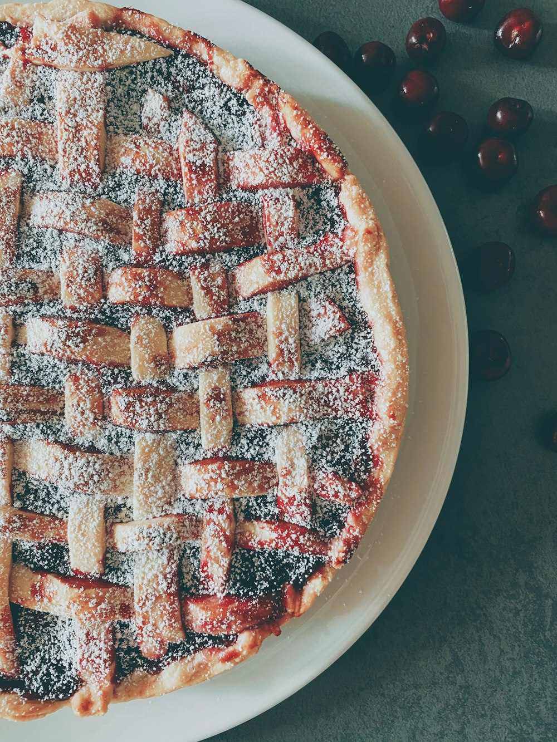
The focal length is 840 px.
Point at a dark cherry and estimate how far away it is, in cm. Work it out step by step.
Pixel: (492, 163)
Edge pixels: (474, 185), (510, 142)
Size in pixels = sqrt((510 - 474)**2 + (185 - 142)**2) = 56 px
True size ~ 2.6 cm
Distance = focal length * true size / size in pixels = 840 * 2.6 / 56 = 39.0 cm
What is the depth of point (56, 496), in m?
0.34
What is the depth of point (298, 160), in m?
0.34
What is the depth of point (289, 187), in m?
0.34
